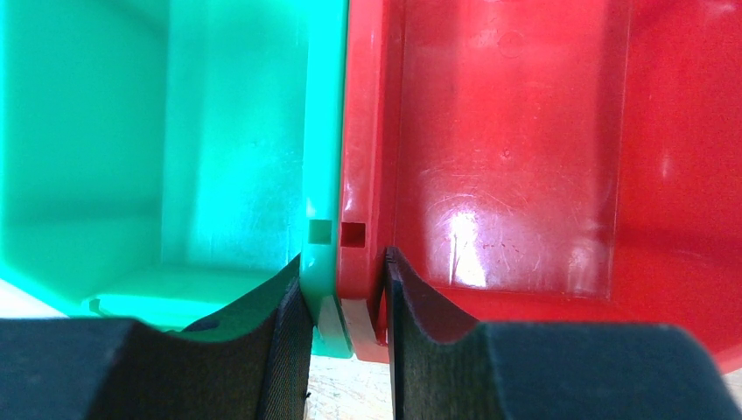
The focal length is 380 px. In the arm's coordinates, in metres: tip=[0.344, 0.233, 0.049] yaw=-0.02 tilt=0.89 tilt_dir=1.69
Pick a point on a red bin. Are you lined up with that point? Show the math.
Red bin: pixel (542, 148)
Spot straight below the gripper: (366, 249)
Error right in the picture ≈ 0.080 m
Error up in the picture ≈ 0.047 m
Picture right, in the arm's axes = (cos(yaw), sin(yaw)) = (cos(-0.02), sin(-0.02)) = (1.000, -0.020)
Picture up, in the arm's axes = (-sin(yaw), cos(yaw)) = (0.020, 1.000)
Move = error right · picture right + error up · picture up = 0.080 · (1.000, -0.020) + 0.047 · (0.020, 1.000) = (0.081, 0.045) m
Target = tip + move = (0.344, 0.233) + (0.081, 0.045) = (0.425, 0.278) m
Distance to move = √(0.081² + 0.045²) = 0.093 m
Lined up (within 0.02 m)? 0.093 ≥ 0.02, so no
